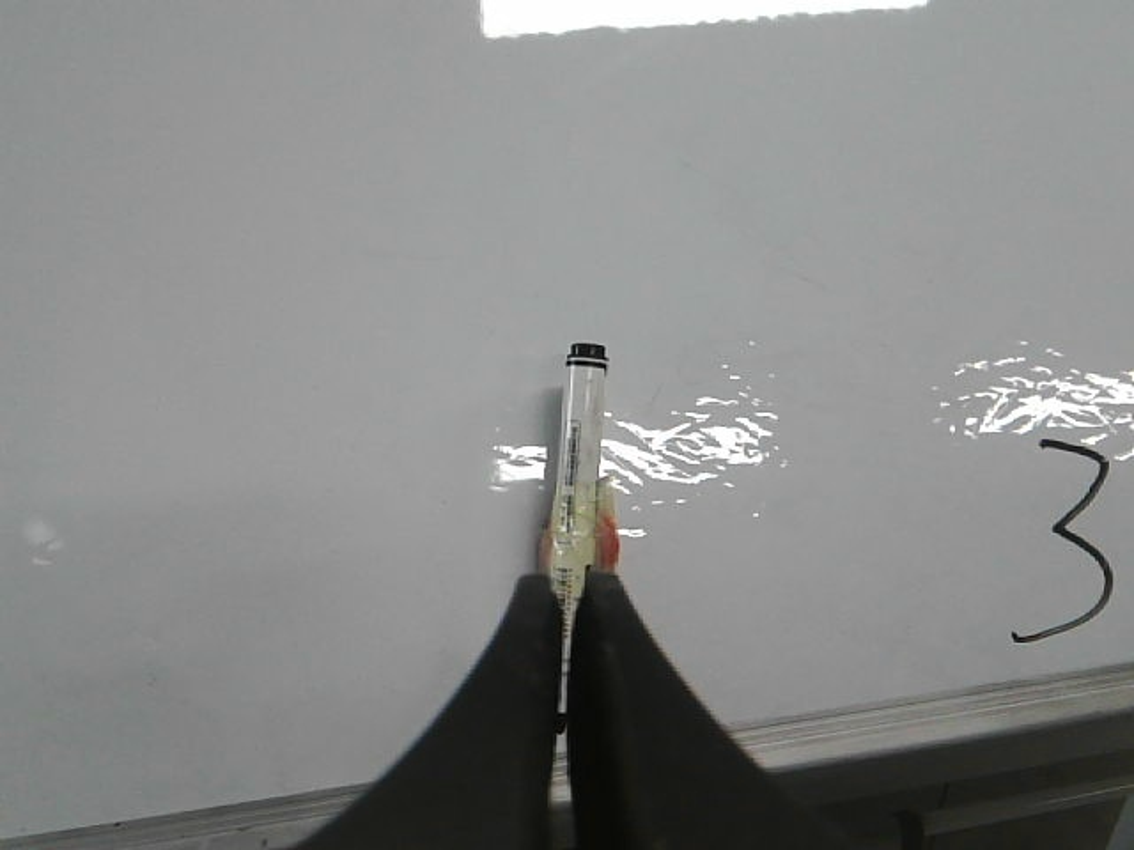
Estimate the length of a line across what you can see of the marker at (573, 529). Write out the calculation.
Actual size ≈ 1.6 cm
Edges: (549, 528), (594, 531)
Size in the image = √((594 − 549)² + (531 − 528)²) = 45 px
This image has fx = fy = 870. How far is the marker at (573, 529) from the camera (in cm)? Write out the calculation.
Depth = focal length × actual size / size in the image = 870 × 1.6 / 45 = 30.9 cm
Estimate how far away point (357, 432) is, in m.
0.326
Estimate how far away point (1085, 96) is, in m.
0.372
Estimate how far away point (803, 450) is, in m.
0.348
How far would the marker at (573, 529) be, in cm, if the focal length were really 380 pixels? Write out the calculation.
Depth = focal length × actual size / size in the image = 380 × 1.6 / 45 = 13.5 cm
